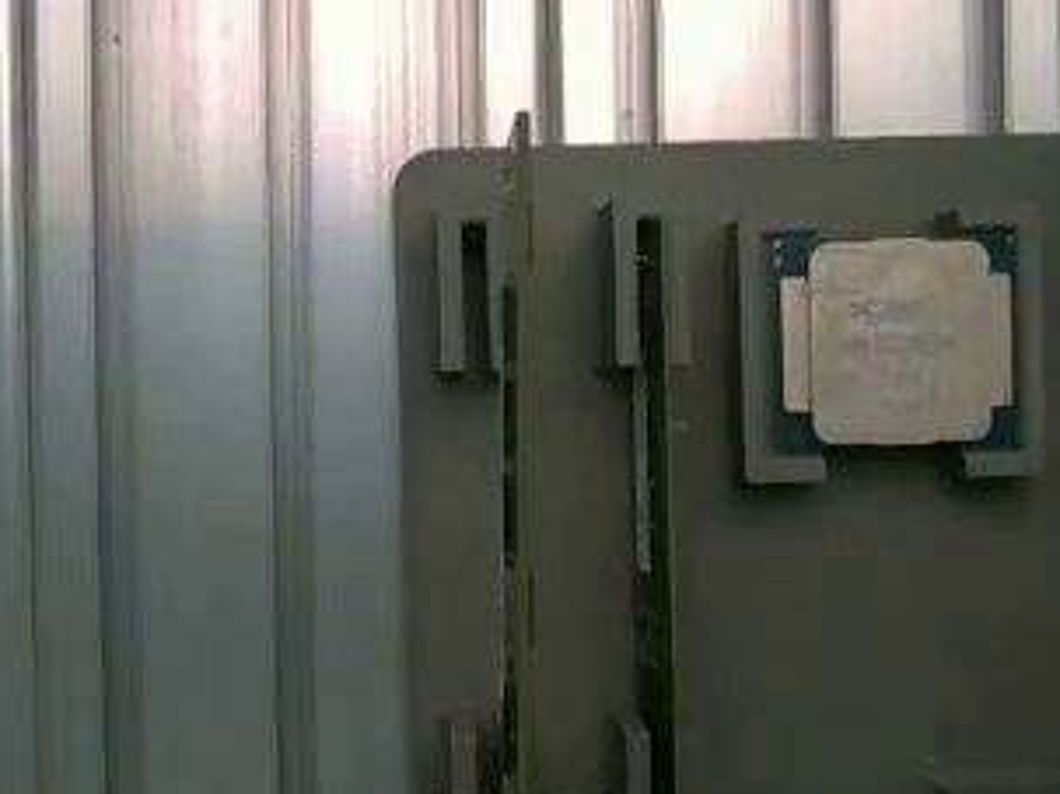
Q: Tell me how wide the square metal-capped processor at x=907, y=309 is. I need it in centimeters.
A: 4.4 cm
